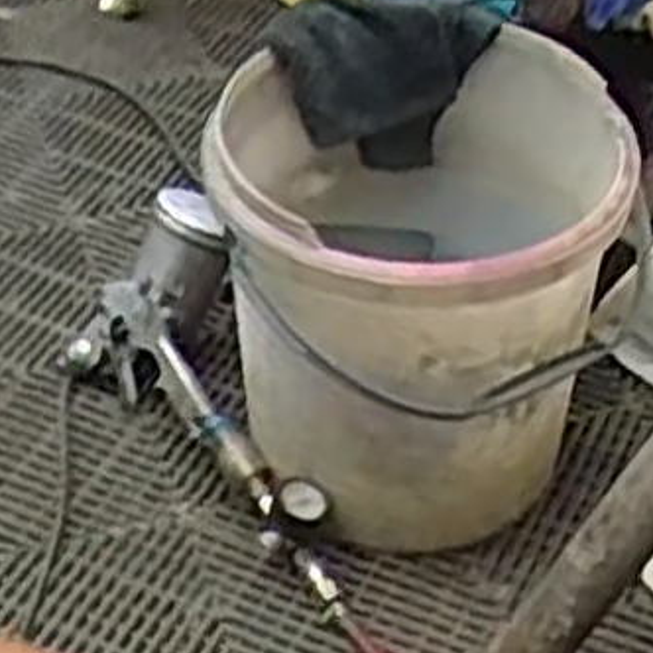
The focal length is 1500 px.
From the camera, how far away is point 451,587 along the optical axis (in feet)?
3.762

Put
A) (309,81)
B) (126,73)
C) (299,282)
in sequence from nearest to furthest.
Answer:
1. (299,282)
2. (309,81)
3. (126,73)

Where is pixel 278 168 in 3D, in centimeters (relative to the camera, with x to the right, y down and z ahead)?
(-3.7, -12.0, 115.5)

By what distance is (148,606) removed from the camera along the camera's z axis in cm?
114.2

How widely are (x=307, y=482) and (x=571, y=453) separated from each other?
0.842 ft

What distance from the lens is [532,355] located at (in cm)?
104.1

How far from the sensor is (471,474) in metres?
1.106

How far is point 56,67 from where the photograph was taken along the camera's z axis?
1.669 m

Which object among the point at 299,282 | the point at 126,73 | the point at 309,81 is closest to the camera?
the point at 299,282

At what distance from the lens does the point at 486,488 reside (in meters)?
1.129

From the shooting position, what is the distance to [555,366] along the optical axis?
1028 mm

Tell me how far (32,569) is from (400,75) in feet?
1.604

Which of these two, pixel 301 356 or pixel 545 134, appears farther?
pixel 545 134

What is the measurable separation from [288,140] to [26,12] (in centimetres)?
70.1

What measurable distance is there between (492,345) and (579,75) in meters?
0.246

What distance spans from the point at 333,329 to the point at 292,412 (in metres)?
0.127

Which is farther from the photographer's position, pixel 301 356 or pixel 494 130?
pixel 494 130

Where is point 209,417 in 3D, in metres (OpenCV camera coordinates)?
(-0.092, 0.072, 1.178)

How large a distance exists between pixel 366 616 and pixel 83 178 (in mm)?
613

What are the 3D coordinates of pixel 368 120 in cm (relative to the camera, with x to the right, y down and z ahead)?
(3.2, -15.5, 115.2)

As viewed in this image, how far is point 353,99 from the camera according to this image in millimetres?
1145

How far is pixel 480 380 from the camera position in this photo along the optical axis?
1032 mm
